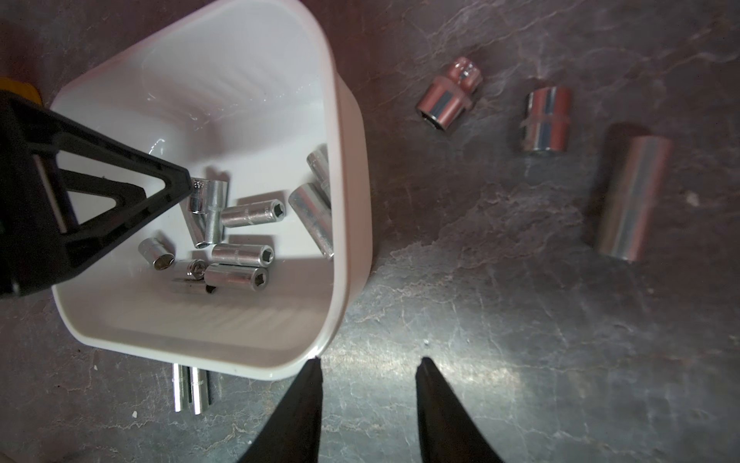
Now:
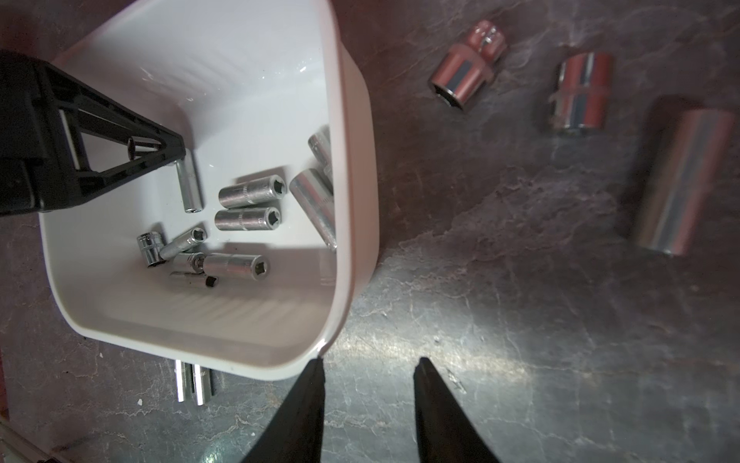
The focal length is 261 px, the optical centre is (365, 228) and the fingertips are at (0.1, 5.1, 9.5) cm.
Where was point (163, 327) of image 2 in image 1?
[164, 335]
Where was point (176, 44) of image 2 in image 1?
[185, 72]
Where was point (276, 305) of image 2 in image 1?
[274, 313]
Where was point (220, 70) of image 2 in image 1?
[225, 93]
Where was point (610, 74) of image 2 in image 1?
[570, 105]
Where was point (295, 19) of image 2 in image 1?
[296, 49]
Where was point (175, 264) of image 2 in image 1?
[175, 271]
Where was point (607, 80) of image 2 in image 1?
[567, 110]
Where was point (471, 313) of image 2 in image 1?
[457, 317]
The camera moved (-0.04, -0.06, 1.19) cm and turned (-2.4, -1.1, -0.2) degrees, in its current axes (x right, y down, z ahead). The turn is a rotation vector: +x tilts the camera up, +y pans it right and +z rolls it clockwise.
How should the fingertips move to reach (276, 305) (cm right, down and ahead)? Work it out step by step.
In image 1: (274, 313)
Lens distortion: small
Without the rotation = (274, 313) rotated by (2.4, 1.1, 0.2) degrees = (280, 300)
Parallax in y = 300 − 305 = -5 px, too small to triangulate
Depth by eye ≈ 17.3 cm
Right of the camera ≈ -5.9 cm
Down from the camera ≈ 4.8 cm
Offset = (right, down, depth) − fingertips = (-5.9, 4.8, 17.3) − (0.1, 5.1, 9.5) = (-6.0, -0.3, 7.8) cm
Between the fingers? no
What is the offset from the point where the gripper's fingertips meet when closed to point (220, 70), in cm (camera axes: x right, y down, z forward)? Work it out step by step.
In image 1: (225, 93)
Lens distortion: small
Without the rotation = (225, 93) rotated by (2.4, 1.1, 0.2) degrees = (229, 80)
Parallax in y = 80 − 70 = 10 px
Pixels from centre = 80 − 228 = -148 px
Depth = (focal length × move down − pixels from centre × move ahead) ÷ parallax = (261 × (-0.06) − (-148) × 1.19) ÷ 10 = (-15.66 − (-176.12)) ÷ 10 = 160.46 ÷ 10 = 16.0 cm
Right of the camera ≈ -8.9 cm
Down from the camera ≈ -9.1 cm
Offset = (right, down, depth) − fingertips = (-8.9, -9.1, 16.0) − (0.1, 5.1, 9.5) = (-9.0, -14.2, 6.5) cm
Between the fingers? no
